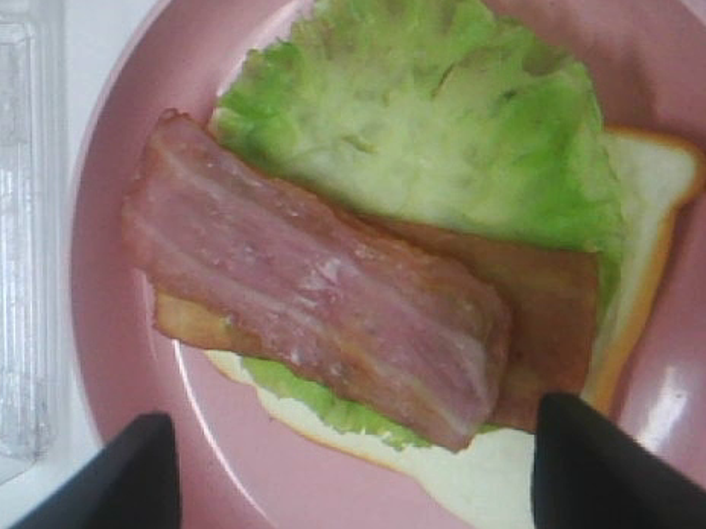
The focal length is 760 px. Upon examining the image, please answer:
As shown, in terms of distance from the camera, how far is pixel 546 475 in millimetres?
113

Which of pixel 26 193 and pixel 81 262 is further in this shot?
pixel 26 193

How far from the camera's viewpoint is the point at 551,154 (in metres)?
0.164

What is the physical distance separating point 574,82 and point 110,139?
13.7 centimetres

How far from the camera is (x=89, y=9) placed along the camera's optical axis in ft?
0.864

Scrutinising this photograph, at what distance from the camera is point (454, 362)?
175 mm

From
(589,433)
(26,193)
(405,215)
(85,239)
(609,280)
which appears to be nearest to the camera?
(589,433)

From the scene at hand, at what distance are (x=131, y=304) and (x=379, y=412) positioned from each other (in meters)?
0.100

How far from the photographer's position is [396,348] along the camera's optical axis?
0.601 ft

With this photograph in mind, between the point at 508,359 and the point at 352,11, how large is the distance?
0.304 ft

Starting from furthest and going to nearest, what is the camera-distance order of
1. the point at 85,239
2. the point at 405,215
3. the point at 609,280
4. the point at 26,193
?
1. the point at 26,193
2. the point at 85,239
3. the point at 405,215
4. the point at 609,280

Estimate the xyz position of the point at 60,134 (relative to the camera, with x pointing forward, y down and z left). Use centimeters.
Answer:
(27.6, -4.7, 10.6)

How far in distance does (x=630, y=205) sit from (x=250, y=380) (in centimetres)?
11.3

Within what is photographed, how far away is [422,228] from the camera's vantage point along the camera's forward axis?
7.13 inches

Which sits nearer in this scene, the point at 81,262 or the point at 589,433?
the point at 589,433

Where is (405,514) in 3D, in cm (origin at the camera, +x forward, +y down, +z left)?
(22.0, 7.2, -1.5)

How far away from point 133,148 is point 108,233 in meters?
0.028

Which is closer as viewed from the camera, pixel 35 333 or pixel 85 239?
pixel 85 239

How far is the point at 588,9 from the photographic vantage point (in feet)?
0.570

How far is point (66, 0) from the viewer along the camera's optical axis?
0.267 m

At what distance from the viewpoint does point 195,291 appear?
0.683 feet

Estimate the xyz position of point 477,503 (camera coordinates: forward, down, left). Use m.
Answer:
(0.188, 0.059, -0.030)
